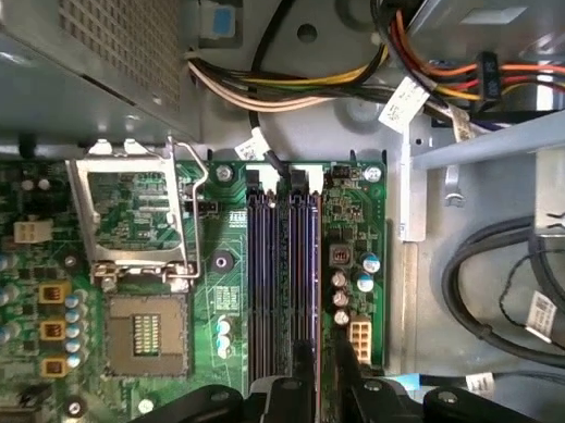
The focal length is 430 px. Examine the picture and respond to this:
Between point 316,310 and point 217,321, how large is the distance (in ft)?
0.17

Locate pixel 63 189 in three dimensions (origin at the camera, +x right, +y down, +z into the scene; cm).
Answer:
(-10.6, -1.1, 21.1)

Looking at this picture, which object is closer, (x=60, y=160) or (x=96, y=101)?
(x=96, y=101)

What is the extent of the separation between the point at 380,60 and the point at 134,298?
16.2cm

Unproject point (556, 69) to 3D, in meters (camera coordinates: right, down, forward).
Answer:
(0.123, -0.064, 0.189)

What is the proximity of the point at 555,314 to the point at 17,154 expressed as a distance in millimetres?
286

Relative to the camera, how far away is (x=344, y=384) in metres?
0.13

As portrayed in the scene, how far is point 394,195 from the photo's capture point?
0.22m

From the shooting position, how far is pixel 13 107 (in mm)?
127

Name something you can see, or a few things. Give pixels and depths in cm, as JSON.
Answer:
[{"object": "ram", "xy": [314, 278], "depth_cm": 20.1}, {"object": "CPU socket", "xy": [145, 330], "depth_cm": 21.3}, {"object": "motherboard", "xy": [8, 314], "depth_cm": 21.5}]

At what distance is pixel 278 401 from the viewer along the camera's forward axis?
0.336 ft

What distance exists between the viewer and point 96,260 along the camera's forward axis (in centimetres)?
20.6

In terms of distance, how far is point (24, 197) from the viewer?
212mm

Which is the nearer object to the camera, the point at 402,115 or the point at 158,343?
the point at 402,115

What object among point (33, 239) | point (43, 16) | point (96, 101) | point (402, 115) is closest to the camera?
point (43, 16)

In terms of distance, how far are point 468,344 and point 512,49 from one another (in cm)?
14.7

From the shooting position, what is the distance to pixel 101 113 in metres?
0.13

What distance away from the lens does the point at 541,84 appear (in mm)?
192
